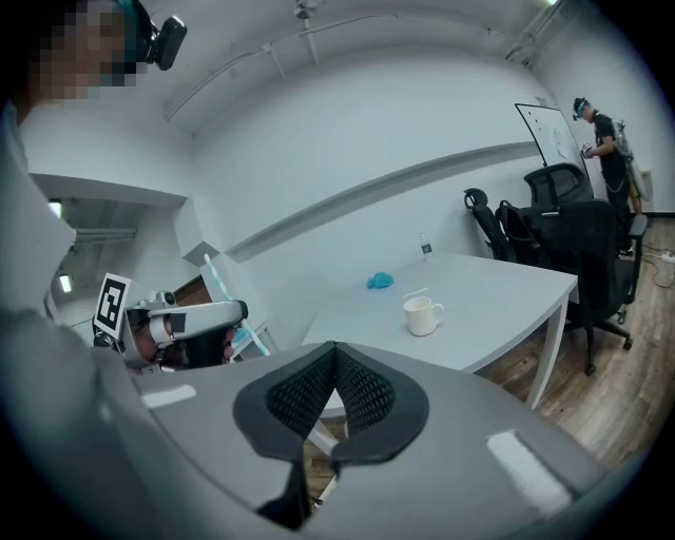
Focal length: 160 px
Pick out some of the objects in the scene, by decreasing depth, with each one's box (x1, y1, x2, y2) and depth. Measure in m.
- clear plastic bottle: [420, 232, 433, 261]; 1.039 m
- blue cloth: [367, 272, 393, 289]; 0.969 m
- white mug: [404, 296, 445, 336]; 0.410 m

